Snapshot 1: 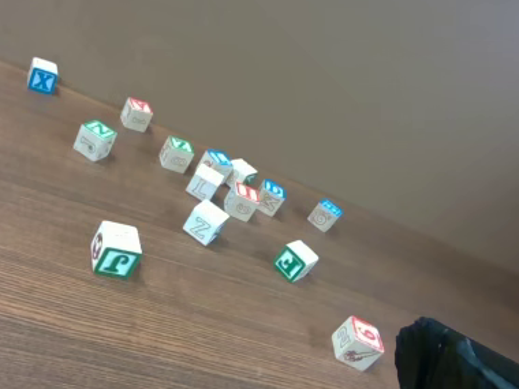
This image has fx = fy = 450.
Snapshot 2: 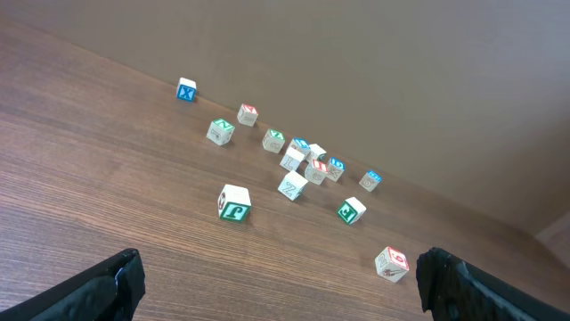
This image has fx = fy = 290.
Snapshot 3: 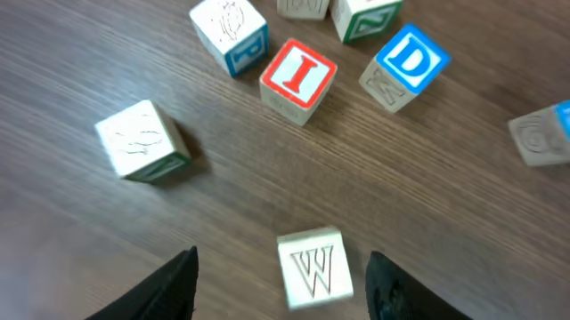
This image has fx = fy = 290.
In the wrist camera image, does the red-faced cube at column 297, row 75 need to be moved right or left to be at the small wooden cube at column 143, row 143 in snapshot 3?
left
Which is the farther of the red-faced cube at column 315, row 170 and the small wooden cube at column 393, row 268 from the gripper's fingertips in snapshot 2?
the red-faced cube
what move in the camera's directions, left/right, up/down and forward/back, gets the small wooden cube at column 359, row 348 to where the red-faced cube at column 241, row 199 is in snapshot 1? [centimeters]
9 centimetres left / 13 centimetres up / 12 centimetres forward
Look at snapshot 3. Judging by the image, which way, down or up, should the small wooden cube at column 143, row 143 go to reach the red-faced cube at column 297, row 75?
up
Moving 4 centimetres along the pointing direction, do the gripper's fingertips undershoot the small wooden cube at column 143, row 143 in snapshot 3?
yes
